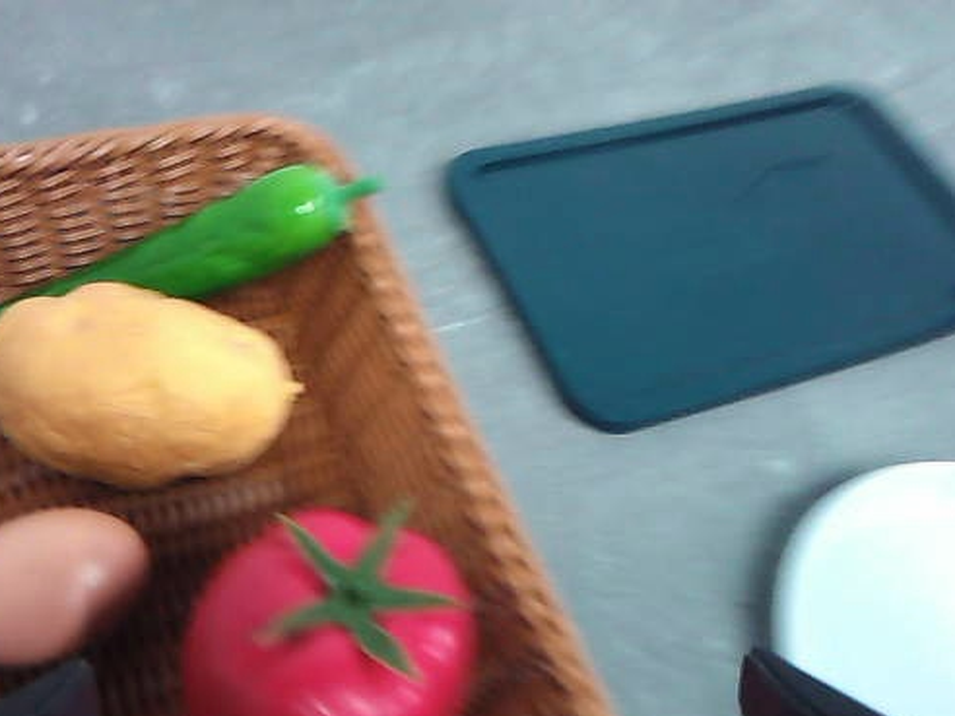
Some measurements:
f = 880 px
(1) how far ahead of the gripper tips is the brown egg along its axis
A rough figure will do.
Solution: roughly 0.12 meters
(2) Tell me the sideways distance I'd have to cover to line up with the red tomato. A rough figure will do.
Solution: 0.02 meters to the left
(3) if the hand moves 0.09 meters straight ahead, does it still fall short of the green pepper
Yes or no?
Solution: yes
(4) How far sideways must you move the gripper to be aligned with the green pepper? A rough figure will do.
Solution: 0.09 meters to the left
